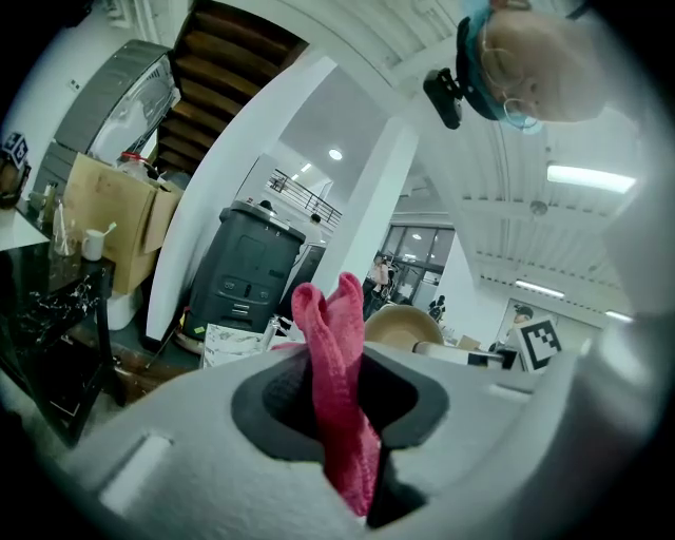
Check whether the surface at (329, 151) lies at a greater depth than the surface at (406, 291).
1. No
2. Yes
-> 1.
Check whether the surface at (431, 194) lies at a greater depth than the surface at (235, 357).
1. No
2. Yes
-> 2.
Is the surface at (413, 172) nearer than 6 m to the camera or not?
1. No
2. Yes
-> 2.
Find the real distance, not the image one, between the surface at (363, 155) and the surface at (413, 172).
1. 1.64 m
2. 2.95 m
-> 1.
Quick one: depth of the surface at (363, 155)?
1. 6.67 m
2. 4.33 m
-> 2.
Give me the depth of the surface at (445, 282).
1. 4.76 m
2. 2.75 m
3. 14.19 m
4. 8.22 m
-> 1.
